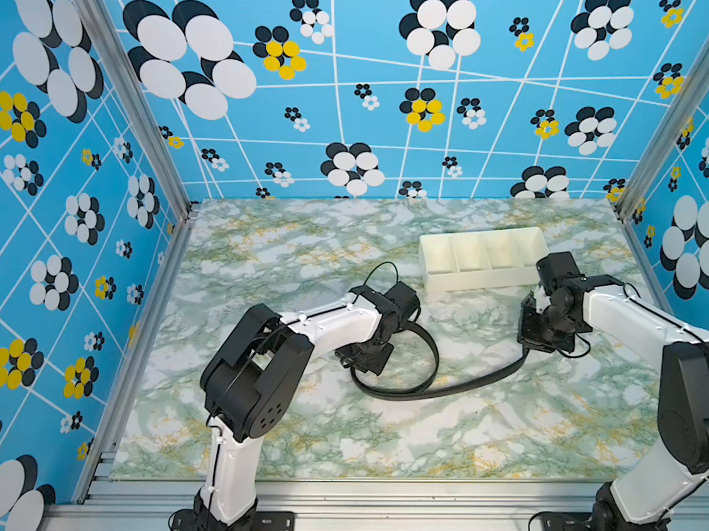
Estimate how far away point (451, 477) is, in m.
0.816
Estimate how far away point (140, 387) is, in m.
0.932
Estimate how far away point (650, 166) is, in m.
1.131
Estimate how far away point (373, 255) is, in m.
1.134
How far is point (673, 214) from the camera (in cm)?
107.5
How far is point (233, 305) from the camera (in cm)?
103.7
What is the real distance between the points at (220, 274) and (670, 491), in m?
0.932
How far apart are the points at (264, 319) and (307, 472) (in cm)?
42.2
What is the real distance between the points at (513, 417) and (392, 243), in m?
0.487
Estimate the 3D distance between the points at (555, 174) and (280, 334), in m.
0.913
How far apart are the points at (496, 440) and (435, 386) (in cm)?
14.5
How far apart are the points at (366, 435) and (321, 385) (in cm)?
13.4
